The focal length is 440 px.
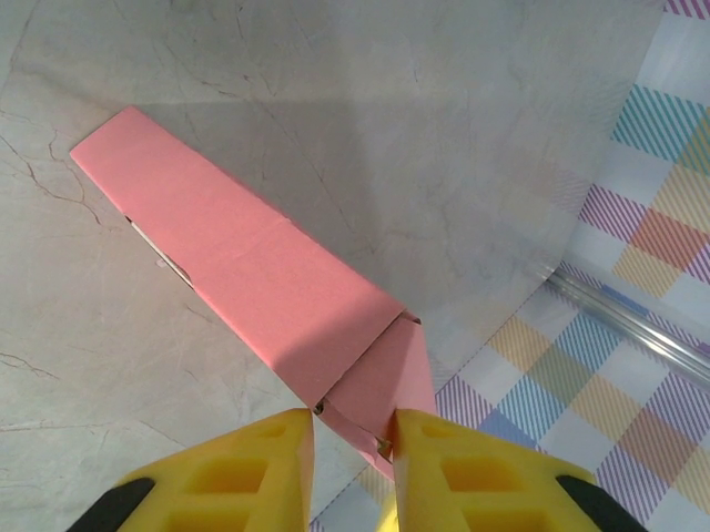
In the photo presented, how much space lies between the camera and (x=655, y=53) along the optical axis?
0.509 metres

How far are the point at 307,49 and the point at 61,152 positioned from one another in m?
0.106

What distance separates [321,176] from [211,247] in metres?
0.139

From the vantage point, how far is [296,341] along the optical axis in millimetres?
90

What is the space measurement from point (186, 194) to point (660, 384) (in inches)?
35.82

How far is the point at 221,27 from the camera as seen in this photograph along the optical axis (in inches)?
6.23

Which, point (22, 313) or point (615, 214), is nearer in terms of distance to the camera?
point (22, 313)

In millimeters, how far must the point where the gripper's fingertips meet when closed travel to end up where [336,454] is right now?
500

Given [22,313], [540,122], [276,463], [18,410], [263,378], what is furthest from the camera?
[540,122]

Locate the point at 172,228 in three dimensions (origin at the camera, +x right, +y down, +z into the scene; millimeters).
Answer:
(-47, -10, 116)

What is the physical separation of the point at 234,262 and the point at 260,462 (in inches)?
1.97

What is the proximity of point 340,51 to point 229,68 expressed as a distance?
58 mm

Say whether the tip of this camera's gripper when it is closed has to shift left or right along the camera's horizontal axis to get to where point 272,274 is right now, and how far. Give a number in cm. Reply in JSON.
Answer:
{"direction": "left", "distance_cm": 1.8}

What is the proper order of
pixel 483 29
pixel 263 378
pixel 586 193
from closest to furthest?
pixel 483 29
pixel 263 378
pixel 586 193

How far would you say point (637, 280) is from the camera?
757 mm

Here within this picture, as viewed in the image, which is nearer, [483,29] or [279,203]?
[279,203]

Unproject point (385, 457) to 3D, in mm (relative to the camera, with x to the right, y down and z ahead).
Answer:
(8, 41, 95)

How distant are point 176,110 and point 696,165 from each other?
652 millimetres

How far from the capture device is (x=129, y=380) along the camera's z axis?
228 mm

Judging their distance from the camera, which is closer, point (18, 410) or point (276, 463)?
point (276, 463)

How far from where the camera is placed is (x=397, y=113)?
0.833ft

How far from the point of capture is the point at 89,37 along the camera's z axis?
133 millimetres

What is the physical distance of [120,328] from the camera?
0.205m

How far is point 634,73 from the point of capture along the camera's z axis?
50.4 cm

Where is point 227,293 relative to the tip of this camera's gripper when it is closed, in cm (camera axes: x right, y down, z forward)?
(-2.9, -2.9, 0.8)

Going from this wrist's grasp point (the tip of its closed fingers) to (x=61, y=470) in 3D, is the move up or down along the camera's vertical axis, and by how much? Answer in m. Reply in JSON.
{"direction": "down", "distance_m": 0.074}

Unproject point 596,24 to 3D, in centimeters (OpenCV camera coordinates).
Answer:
(21.0, -20.6, 36.6)
